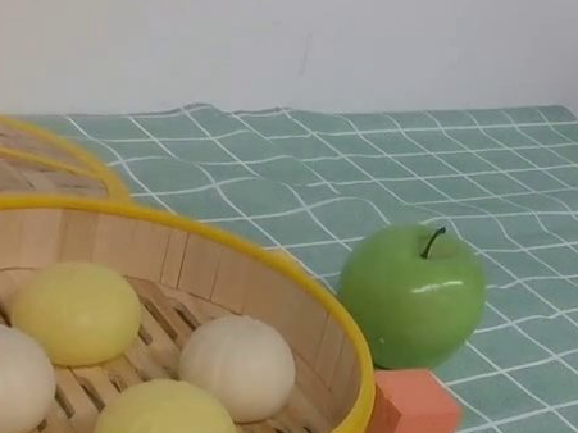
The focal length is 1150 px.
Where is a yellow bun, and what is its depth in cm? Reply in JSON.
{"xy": [73, 311], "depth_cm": 49.8}
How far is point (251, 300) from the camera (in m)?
0.56
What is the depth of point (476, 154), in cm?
98.7
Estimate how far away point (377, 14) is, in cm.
95.5
